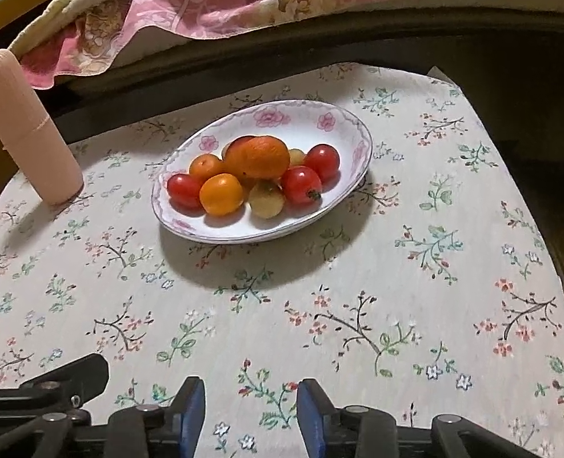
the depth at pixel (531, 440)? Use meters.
The camera sees pixel (531, 440) at a depth of 0.176 m.
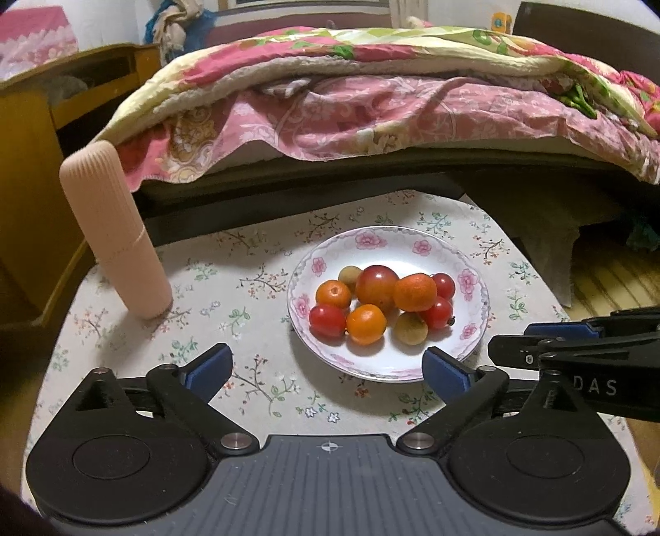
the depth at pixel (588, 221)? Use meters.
The camera sees pixel (588, 221) at a depth of 0.555 m.
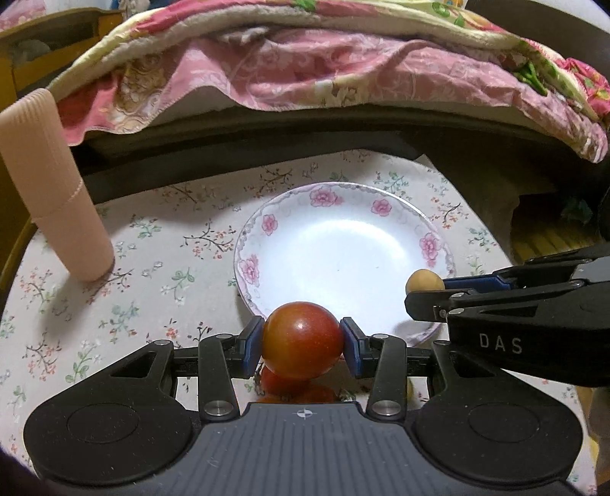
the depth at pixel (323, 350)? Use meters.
The camera sees pixel (323, 350) at a depth of 0.122 m.
